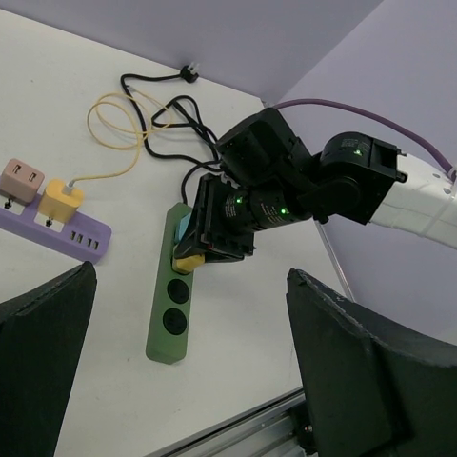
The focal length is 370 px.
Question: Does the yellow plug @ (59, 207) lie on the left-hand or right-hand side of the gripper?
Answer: Left

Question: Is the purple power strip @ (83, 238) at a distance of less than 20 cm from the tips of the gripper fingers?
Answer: Nope

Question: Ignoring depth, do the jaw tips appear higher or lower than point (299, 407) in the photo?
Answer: Higher

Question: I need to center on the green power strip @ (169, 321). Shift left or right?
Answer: Left

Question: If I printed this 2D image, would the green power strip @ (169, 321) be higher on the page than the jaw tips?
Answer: Nope

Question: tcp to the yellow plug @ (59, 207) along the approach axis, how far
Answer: 21.9 cm

